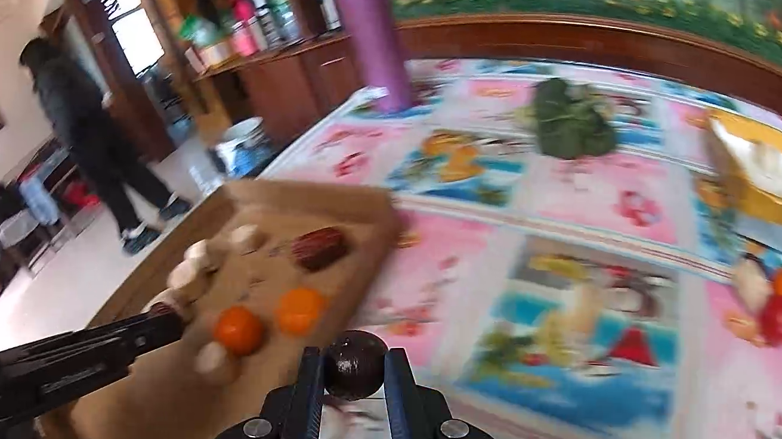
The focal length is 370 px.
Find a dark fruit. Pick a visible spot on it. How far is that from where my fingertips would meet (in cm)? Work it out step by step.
Where the fingertips would meet: at (352, 362), depth ≈ 12.9 cm
Dark fruit: at (356, 355), depth ≈ 12.5 cm
Ahead = object depth - fingertip depth = 12.5 - 12.9 = -0.4 cm
Right of the fingertips ≈ 0.1 cm
Down from the fingertips ≈ -0.4 cm
Total distance = √(ahead² + right² + down²) = √((-0.4)² + 0.1² + (-0.4)²) = 0.6 cm
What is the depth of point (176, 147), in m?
3.358
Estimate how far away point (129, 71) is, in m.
2.729
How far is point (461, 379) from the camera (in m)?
0.186
